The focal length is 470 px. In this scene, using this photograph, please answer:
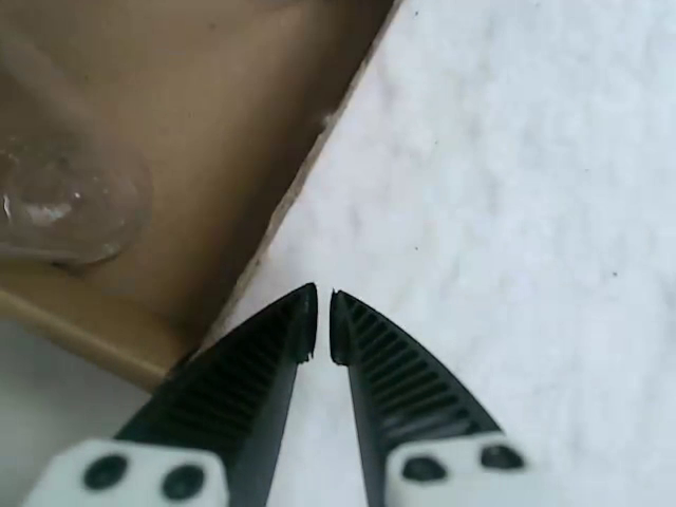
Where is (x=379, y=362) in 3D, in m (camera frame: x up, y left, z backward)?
(-0.024, -0.007, -0.105)

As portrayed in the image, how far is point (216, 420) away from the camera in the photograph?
90mm

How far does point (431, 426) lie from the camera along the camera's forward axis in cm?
8.9

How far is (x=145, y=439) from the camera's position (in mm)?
84

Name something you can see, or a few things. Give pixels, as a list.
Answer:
- cardboard box (233, 127)

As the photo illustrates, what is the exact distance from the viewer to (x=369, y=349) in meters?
0.109

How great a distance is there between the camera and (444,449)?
8.1cm

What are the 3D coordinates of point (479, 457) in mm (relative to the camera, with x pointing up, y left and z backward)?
(-34, -22, -80)

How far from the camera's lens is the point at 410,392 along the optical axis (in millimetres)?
96

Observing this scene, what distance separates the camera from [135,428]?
0.284ft

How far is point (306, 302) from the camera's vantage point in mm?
132
